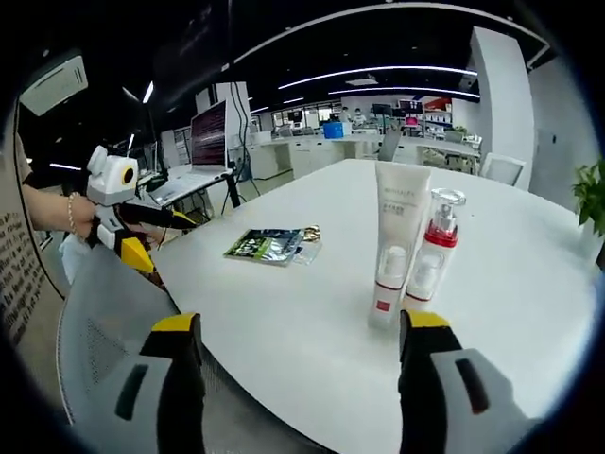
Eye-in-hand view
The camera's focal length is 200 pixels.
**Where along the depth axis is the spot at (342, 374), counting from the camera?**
About 6.7 inches.

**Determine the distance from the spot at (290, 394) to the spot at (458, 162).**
It comes to 158.9 inches.

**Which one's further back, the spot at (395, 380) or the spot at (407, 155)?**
The more distant is the spot at (407, 155).

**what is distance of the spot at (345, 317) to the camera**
Roughly 9.5 inches from the viewpoint.

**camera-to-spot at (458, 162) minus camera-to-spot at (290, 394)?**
Approximately 97.2 inches.

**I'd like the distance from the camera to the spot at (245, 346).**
That's 8.5 inches.

